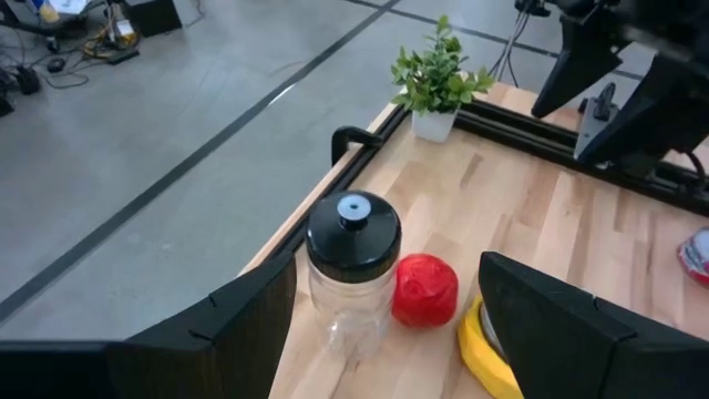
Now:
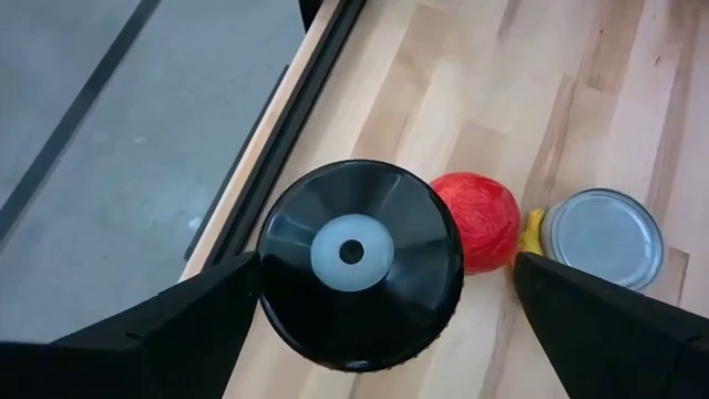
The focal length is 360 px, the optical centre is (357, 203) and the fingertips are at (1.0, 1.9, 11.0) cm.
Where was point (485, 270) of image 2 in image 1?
[436, 323]
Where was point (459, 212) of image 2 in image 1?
[415, 272]
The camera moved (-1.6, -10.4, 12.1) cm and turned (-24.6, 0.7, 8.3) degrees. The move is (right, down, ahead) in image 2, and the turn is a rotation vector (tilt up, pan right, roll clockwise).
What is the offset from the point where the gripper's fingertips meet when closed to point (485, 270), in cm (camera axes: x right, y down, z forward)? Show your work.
Match in image 1: (436, 323)
Lens distortion: small
Corrected for the turn = (436, 323) rotated by (24.6, -0.7, -8.3) degrees = (433, 153)
Disparity in y = 153 - 270 = -117 px
Pixels from centre = 153 - 203 = -50 px
Depth = (focal length * move down - pixels from centre * move ahead) / disparity = (360 * (-10.4) - (-50) * 12.1) / (-117) = (-3744 - (-605)) / (-117) = -3139 / (-117) = 26.8 cm
Right of the camera = (x - centre x) * depth / focal length = (485 - 357) * 26.8 / 360 = 9.5 cm
Down from the camera = (y - centre y) * depth / focal length = (270 - 203) * 26.8 / 360 = 5.0 cm
Offset = (right, down, depth) - fingertips = (9.5, 5.0, 26.8) - (1.0, 1.9, 11.0) = (8.5, 3.1, 15.8) cm
If I closed now, would that point be between the fingertips? no
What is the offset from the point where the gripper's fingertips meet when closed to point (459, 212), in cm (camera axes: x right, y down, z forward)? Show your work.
Match in image 1: (415, 272)
Lens distortion: small
Corrected for the turn = (415, 272) rotated by (24.6, -0.7, -8.3) degrees = (409, 106)
Disparity in y = 106 - 212 = -106 px
Pixels from centre = 106 - 203 = -97 px
Depth = (focal length * move down - pixels from centre * move ahead) / disparity = (360 * (-10.4) - (-97) * 12.1) / (-106) = (-3744 - (-1173.7)) / (-106) = -2570.3 / (-106) = 24.2 cm
Right of the camera = (x - centre x) * depth / focal length = (459 - 357) * 24.2 / 360 = 6.9 cm
Down from the camera = (y - centre y) * depth / focal length = (212 - 203) * 24.2 / 360 = 0.6 cm
Offset = (right, down, depth) - fingertips = (6.9, 0.6, 24.2) - (1.0, 1.9, 11.0) = (5.9, -1.3, 13.2) cm
If I closed now, would that point be between the fingertips? no
